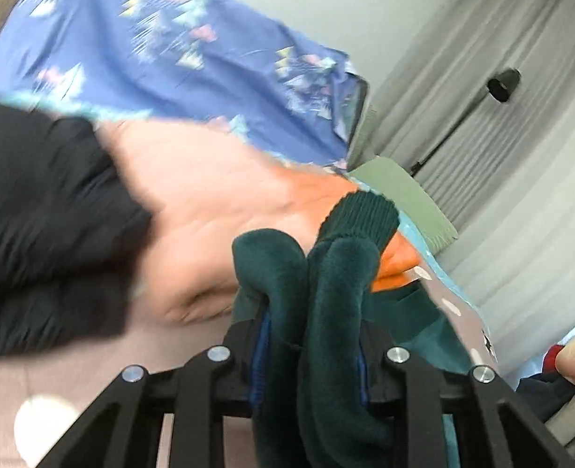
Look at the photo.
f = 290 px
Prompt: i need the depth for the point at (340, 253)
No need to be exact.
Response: About 4 in

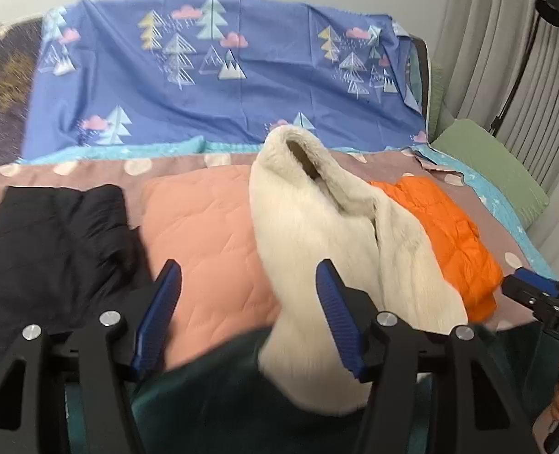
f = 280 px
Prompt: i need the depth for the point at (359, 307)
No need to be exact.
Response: About 4 in

